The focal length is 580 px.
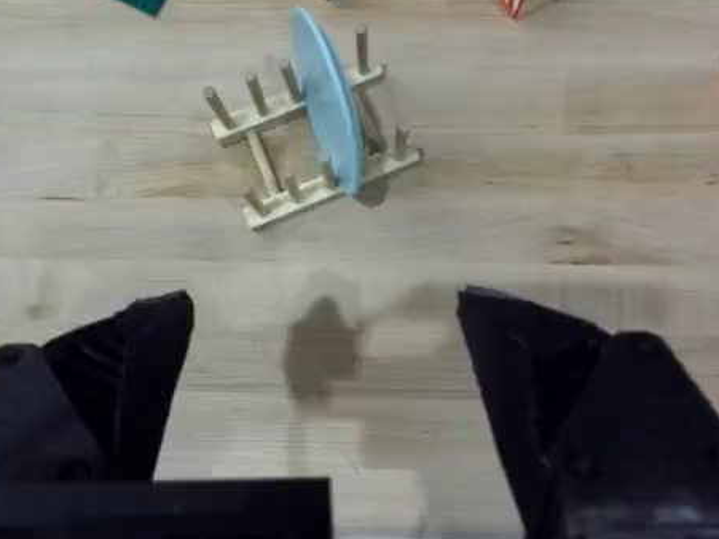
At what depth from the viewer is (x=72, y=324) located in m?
0.404

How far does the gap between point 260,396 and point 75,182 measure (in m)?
0.208

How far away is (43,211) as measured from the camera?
41.5cm

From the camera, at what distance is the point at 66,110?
0.425 m

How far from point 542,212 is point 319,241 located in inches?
6.06

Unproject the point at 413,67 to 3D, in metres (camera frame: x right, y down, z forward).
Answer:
(0.039, -0.146, 0.422)

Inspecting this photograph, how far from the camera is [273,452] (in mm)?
391

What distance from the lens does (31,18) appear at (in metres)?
0.435

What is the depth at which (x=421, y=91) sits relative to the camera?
0.420 metres

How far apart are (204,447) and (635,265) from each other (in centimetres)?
31.4

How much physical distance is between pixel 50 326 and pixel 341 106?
26.8cm

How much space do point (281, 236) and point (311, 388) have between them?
10.7cm

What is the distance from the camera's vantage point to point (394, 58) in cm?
42.4

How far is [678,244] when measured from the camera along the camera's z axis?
402 mm

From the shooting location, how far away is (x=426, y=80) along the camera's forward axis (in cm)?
42.1

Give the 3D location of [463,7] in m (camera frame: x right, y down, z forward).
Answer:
(0.075, -0.191, 0.427)

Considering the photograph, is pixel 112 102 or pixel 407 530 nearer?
pixel 407 530

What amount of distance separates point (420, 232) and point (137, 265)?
0.202 m

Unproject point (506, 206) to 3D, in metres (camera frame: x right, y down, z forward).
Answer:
(0.100, -0.043, 0.408)

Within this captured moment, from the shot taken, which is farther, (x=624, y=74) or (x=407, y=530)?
(x=624, y=74)
